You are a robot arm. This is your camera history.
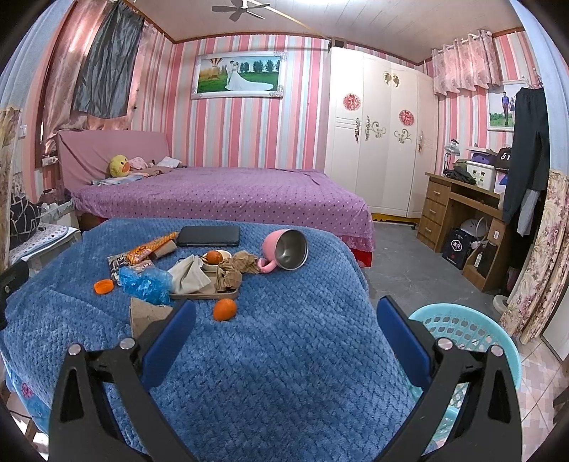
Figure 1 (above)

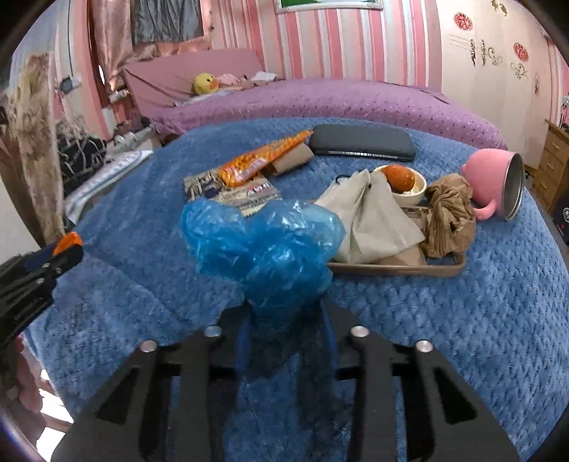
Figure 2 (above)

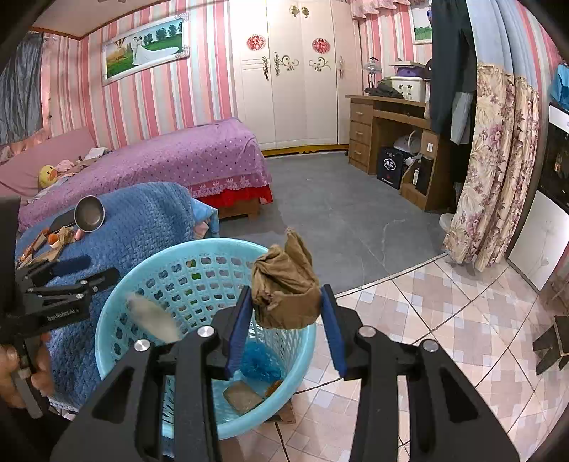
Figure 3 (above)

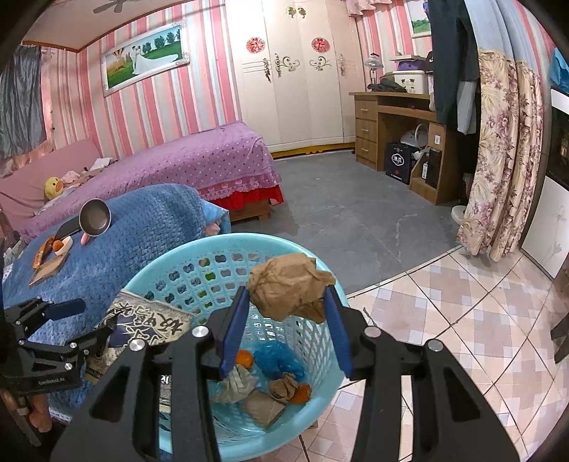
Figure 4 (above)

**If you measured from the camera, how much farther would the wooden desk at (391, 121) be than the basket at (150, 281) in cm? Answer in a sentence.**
The range offset of the wooden desk at (391, 121) beyond the basket at (150, 281) is 132.4 centimeters.

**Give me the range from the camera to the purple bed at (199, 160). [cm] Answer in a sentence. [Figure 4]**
The distance between the camera and the purple bed at (199, 160) comes out to 98.1 centimeters.

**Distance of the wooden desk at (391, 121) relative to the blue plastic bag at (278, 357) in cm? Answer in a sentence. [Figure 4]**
The straight-line distance between the blue plastic bag at (278, 357) and the wooden desk at (391, 121) is 194.5 centimeters.

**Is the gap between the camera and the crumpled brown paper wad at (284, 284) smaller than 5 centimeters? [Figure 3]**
No

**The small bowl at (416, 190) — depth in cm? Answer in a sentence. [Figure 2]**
Relative to the camera, the small bowl at (416, 190) sits at a depth of 18.6 centimeters.

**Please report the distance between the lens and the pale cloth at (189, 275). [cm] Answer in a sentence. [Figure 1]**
Measured from the camera, the pale cloth at (189, 275) is 33.2 centimeters away.

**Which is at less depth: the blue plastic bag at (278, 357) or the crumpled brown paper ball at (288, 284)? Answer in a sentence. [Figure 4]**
Comparing the blue plastic bag at (278, 357) with the crumpled brown paper ball at (288, 284), the nearer to the camera is the crumpled brown paper ball.

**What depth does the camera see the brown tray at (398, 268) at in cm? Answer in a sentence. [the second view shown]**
From the look of it, the brown tray at (398, 268) is 13.3 centimeters from the camera.

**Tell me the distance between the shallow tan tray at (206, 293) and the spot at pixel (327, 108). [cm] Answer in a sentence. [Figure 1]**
The straight-line distance between the shallow tan tray at (206, 293) and the spot at pixel (327, 108) is 258.6 centimeters.

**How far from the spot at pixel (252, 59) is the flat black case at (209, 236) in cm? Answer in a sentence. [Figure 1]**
Measured point to point, the flat black case at (209, 236) and the spot at pixel (252, 59) are 308.9 centimeters apart.

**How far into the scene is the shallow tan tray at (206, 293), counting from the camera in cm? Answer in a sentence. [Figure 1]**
The shallow tan tray at (206, 293) sits 32.7 centimeters from the camera.

